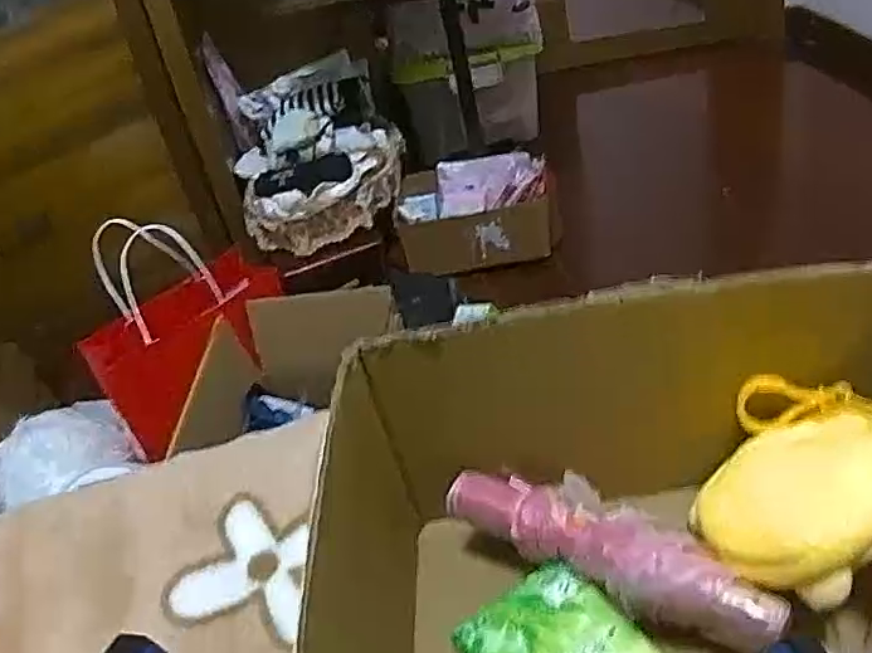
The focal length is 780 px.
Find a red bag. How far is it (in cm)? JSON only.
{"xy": [145, 361], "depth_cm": 76.9}
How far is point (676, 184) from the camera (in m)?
1.406
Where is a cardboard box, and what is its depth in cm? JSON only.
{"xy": [508, 235], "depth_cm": 118.4}
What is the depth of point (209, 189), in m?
1.181
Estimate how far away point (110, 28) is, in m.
1.022
